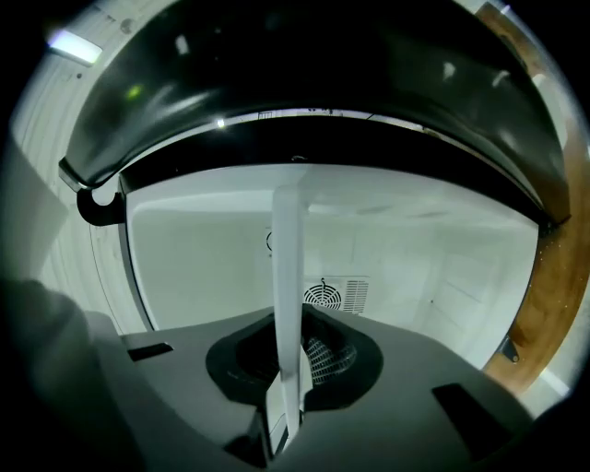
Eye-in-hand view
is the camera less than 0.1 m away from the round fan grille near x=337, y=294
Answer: no
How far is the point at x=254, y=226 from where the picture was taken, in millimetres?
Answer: approximately 249 mm
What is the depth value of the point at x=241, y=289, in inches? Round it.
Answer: approximately 11 in
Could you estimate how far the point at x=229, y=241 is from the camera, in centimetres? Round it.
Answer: approximately 26 cm
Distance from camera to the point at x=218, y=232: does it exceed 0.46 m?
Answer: no
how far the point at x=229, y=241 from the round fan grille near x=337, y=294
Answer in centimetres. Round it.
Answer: approximately 24 cm
